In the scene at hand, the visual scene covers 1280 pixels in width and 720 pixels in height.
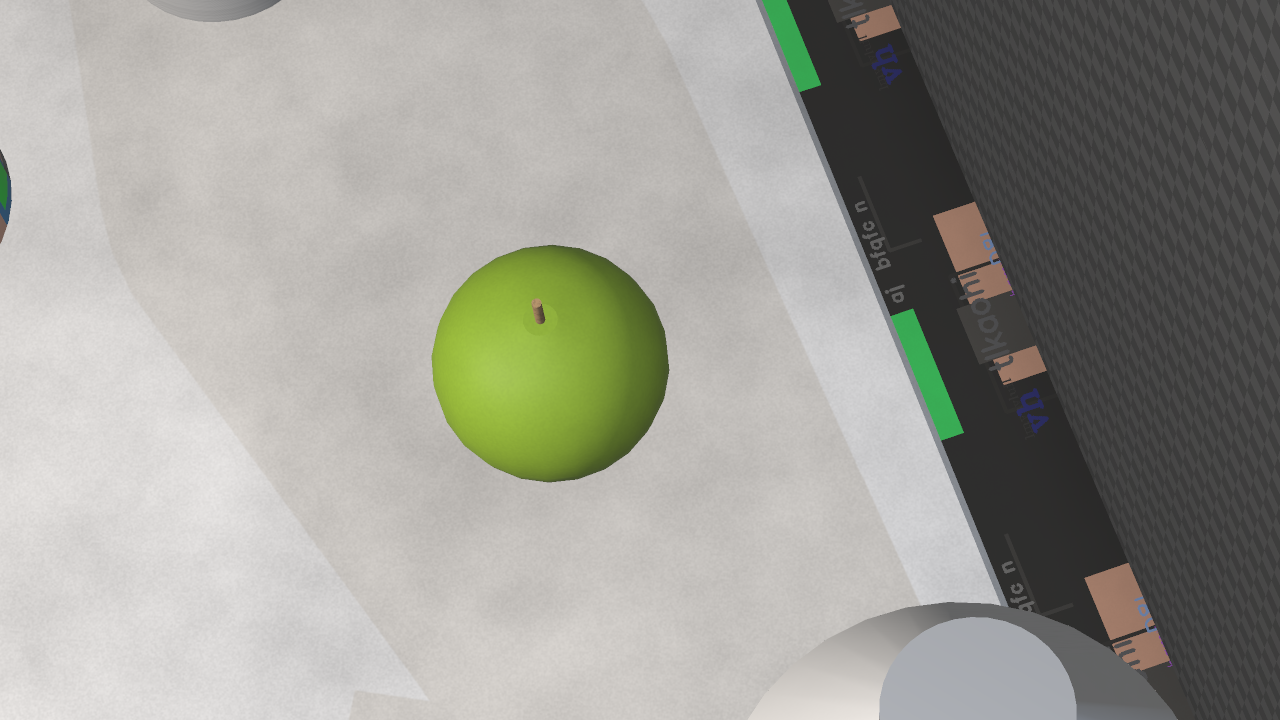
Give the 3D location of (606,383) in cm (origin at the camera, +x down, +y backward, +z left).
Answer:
(0.6, -80.0, 0.8)

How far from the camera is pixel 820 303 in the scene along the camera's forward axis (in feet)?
2.813

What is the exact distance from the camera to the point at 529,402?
797mm

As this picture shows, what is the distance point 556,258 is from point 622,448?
0.051 metres

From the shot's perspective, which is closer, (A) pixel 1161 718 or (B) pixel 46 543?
(A) pixel 1161 718

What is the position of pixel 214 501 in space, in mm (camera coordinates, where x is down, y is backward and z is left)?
(37, -847, 112)

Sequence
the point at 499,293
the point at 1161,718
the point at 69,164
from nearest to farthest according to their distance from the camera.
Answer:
the point at 1161,718 → the point at 499,293 → the point at 69,164

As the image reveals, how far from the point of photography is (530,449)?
0.804m

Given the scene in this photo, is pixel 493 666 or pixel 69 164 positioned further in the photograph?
pixel 69 164

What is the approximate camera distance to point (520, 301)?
80.2cm

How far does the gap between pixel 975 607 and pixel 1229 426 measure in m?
0.768

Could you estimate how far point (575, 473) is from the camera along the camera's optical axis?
2.674ft

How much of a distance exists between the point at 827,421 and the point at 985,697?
0.356 metres

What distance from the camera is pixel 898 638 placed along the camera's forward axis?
1.813 ft

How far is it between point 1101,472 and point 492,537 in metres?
0.818

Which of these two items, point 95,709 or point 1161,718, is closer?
point 1161,718

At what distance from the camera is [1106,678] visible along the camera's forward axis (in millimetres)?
552

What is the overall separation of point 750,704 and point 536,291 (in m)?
0.118

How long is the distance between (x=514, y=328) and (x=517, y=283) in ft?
0.042

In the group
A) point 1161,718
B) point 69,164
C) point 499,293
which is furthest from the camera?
point 69,164

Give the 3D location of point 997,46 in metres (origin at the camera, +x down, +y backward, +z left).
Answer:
(-0.148, -1.518, -0.169)

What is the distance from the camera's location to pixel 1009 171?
1587 millimetres

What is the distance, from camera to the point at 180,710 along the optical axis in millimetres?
825
